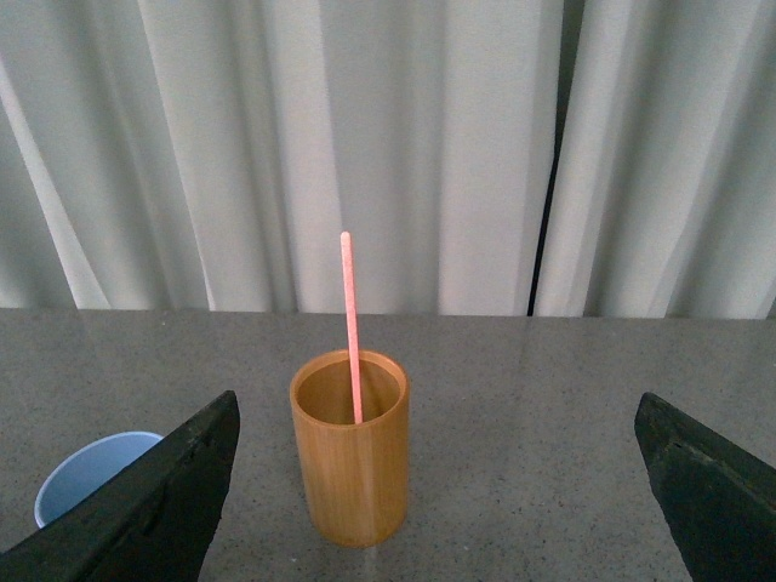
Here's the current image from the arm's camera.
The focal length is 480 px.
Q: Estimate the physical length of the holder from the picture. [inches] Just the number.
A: 5.1
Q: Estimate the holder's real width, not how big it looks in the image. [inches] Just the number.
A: 3.0
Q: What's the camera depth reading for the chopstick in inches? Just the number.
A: 13.9
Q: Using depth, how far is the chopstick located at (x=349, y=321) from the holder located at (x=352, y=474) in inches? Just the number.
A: 4.1
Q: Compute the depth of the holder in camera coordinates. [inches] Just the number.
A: 12.5
